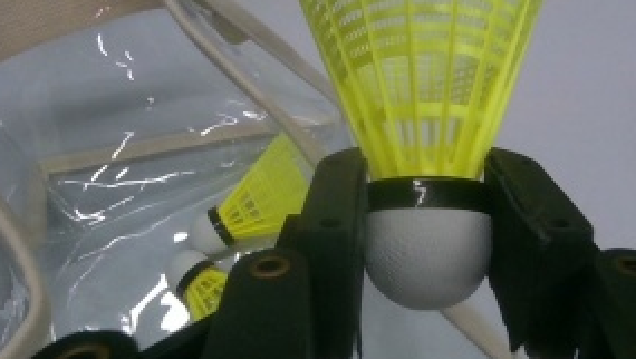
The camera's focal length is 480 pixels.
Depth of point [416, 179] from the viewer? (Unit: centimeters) 9.4
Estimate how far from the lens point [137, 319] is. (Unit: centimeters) 29.8
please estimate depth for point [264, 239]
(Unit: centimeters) 31.0
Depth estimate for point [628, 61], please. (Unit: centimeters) 45.4
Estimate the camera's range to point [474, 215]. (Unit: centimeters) 9.3
